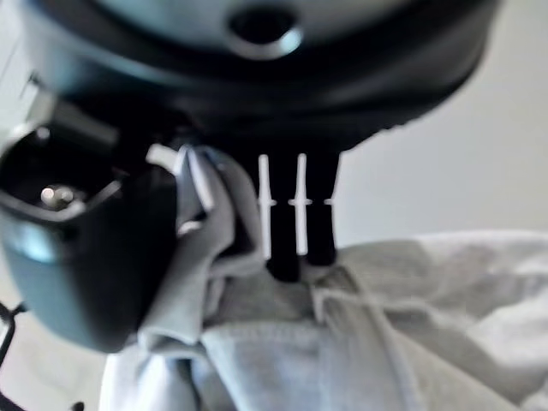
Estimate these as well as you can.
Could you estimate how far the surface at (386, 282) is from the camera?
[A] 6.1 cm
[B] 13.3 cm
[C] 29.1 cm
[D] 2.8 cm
B
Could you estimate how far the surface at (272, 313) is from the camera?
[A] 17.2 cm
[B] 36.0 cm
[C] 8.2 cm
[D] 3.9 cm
C
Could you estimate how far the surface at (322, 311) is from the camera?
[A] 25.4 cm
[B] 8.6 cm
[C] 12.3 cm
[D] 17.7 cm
B
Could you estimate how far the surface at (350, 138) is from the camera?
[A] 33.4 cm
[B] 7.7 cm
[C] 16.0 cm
B
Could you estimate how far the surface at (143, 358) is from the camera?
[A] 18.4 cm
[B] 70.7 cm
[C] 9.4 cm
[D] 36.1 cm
C
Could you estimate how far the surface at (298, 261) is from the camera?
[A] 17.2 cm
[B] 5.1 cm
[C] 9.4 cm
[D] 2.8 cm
C
